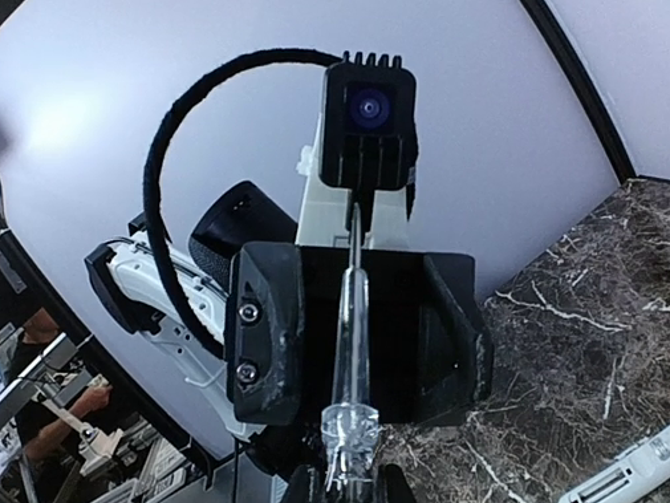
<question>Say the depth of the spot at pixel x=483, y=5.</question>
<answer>27.1 in.</answer>
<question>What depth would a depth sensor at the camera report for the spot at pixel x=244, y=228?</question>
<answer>10.1 in.</answer>
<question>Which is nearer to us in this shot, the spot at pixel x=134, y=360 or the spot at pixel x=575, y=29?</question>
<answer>The spot at pixel x=575, y=29.</answer>
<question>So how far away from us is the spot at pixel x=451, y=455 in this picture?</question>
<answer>19.7 in.</answer>
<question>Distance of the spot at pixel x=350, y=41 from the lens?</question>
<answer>26.9 in.</answer>
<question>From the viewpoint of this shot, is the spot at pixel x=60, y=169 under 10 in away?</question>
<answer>No.</answer>
